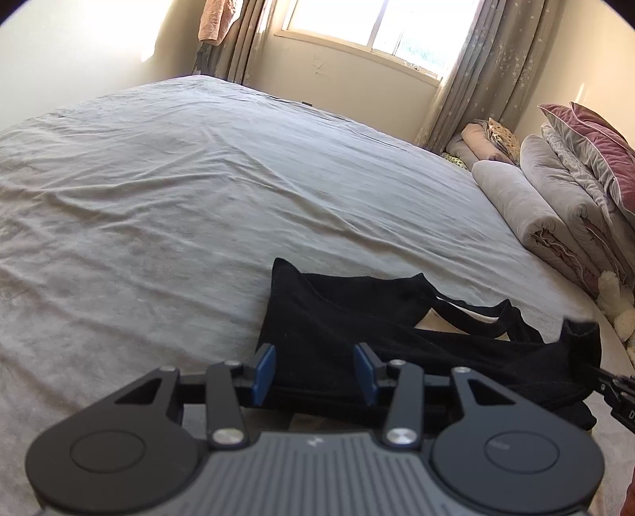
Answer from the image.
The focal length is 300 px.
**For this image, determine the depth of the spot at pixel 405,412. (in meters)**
~0.068 m.

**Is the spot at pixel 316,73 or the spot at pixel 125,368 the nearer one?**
The spot at pixel 125,368.

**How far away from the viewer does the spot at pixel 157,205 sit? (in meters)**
~0.296 m.

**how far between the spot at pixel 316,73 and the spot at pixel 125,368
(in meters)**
~2.450 m.

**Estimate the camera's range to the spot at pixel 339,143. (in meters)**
~0.761 m.

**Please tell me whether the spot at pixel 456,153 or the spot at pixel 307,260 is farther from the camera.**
The spot at pixel 456,153.

